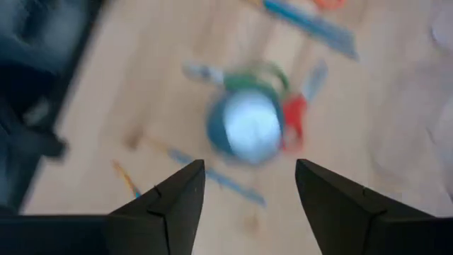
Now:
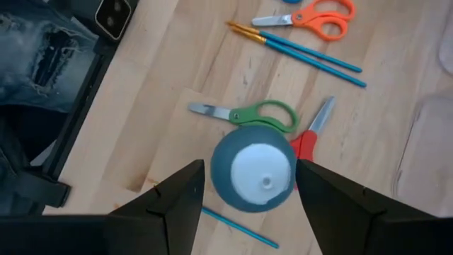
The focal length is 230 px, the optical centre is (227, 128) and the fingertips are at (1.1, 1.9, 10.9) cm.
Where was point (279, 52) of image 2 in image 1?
[274, 18]
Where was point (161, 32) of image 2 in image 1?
out of view
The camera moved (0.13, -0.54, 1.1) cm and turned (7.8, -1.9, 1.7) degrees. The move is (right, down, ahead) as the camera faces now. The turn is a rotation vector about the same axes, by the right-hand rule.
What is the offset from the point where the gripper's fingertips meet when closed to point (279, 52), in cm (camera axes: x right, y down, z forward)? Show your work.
Same point in image 1: (274, 18)
Lens distortion: small
Without the rotation = (274, 18) rotated by (-7.8, 1.9, -1.7) degrees = (277, 52)
Shift in x = 277 - 279 = -2 px, too small to triangulate
Estimated depth ≈ 27.1 cm
Right of the camera = (x - centre x) × depth / focal length = (279 - 227) × 27.1 / 230 = 6.1 cm
Down from the camera = (y - centre y) × depth / focal length = (52 - 128) × 27.1 / 230 = -9.0 cm
Offset = (right, down, depth) - fingertips = (6.1, -9.0, 27.1) - (1.1, 1.9, 10.9) = (5.0, -10.9, 16.2) cm
If I closed now, would that point be between the fingertips? no
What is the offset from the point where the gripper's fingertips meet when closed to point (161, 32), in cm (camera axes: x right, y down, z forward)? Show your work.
Same point in image 1: out of view, so can't triangulate
Estimated depth ≈ 26.9 cm
Right of the camera ≈ -7.9 cm
Down from the camera ≈ -11.3 cm
Offset = (right, down, depth) - fingertips = (-7.9, -11.3, 26.9) - (1.1, 1.9, 10.9) = (-9.0, -13.2, 16.0) cm
If I closed now, would that point be between the fingertips? no
